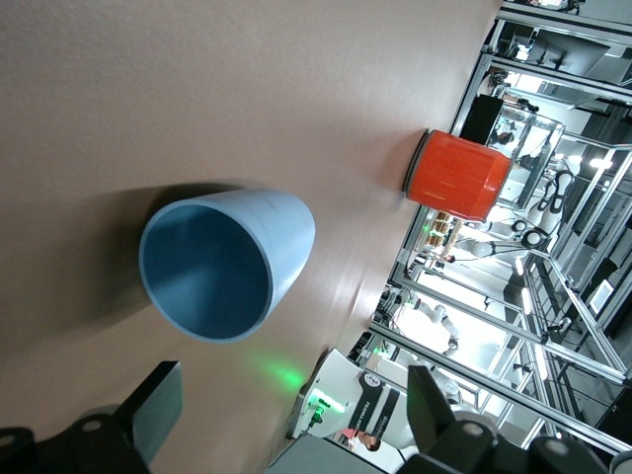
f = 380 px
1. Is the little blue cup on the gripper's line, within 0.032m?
no
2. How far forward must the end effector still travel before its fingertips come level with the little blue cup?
around 0.100m
